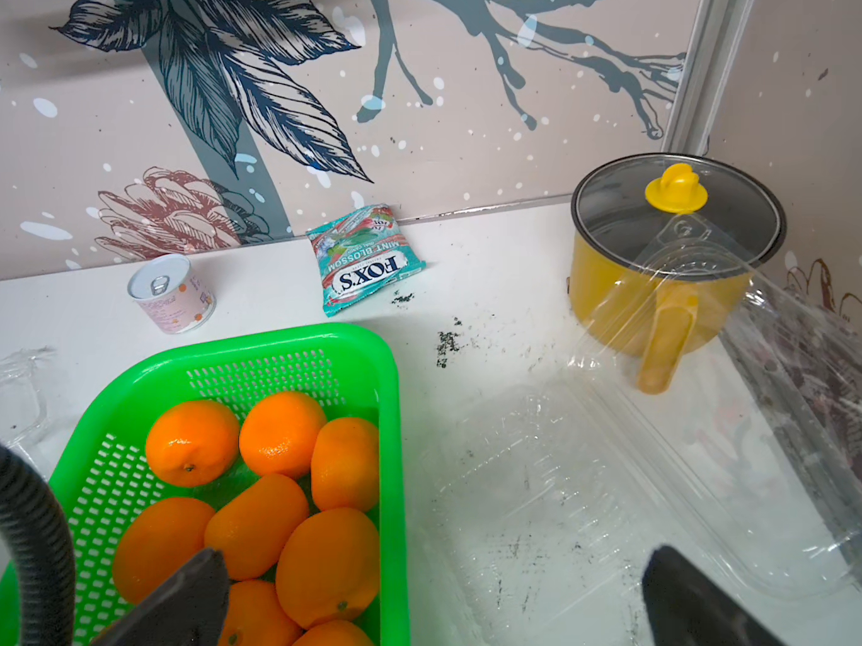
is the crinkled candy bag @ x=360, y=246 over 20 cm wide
no
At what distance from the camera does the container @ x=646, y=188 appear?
roughly 38.5 cm
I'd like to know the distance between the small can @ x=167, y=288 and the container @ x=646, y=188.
roughly 52.9 cm
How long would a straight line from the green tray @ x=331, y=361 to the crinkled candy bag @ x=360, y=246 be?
roughly 20.0 cm
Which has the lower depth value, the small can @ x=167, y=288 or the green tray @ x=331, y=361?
the green tray
